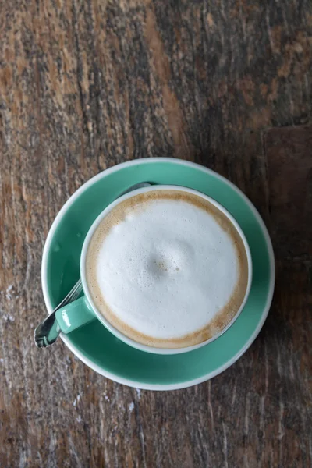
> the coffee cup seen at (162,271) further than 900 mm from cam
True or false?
false
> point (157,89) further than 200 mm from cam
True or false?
true
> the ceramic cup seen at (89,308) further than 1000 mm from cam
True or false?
false
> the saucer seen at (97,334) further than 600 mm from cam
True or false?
false
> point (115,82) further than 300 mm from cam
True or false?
true
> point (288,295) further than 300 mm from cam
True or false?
true
